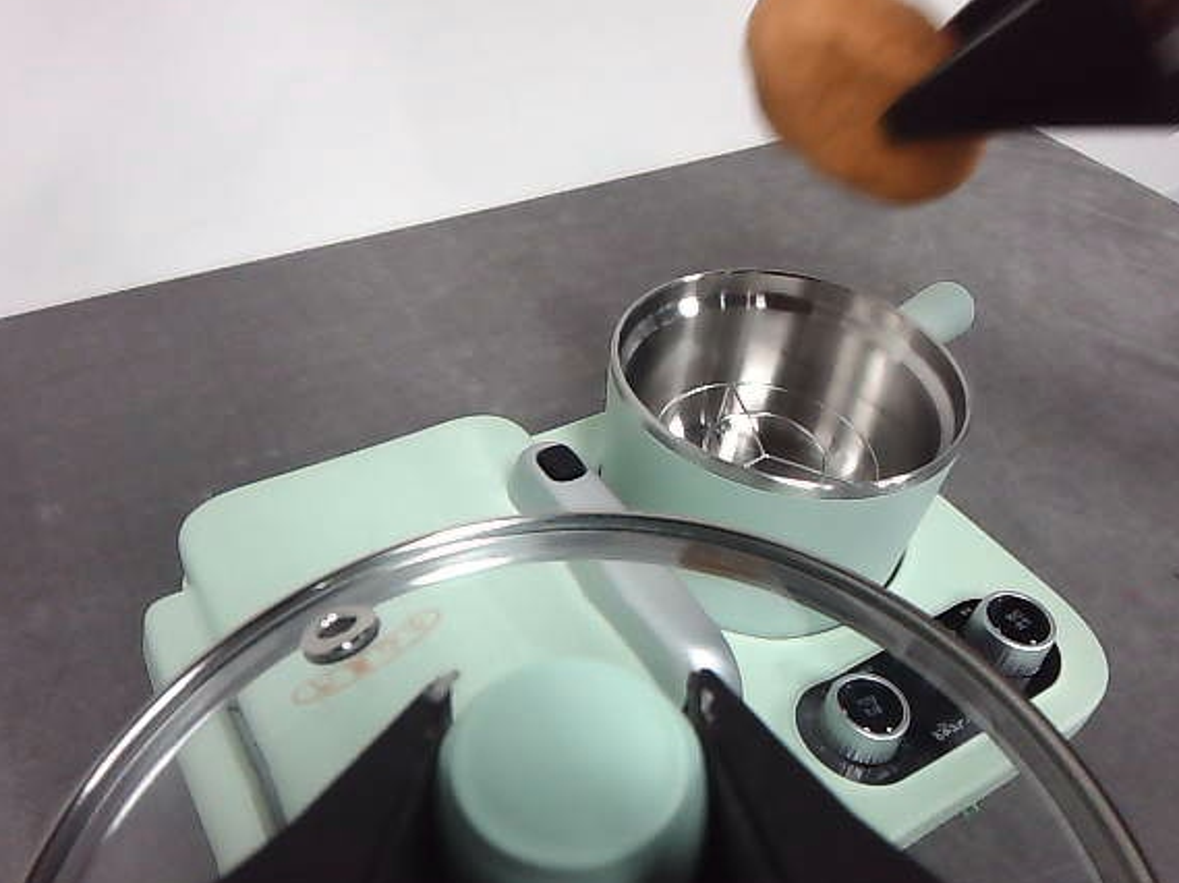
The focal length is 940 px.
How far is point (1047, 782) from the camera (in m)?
0.14
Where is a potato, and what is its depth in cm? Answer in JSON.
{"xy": [858, 88], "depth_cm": 23.5}
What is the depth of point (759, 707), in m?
0.39
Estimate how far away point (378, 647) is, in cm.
35.8
